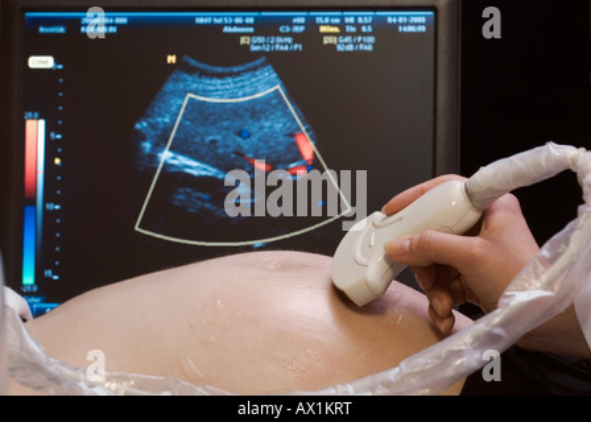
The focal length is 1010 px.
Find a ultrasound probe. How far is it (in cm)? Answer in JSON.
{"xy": [380, 228], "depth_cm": 67.2}
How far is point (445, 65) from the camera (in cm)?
91.4
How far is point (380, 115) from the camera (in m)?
0.921
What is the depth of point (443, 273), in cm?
70.1
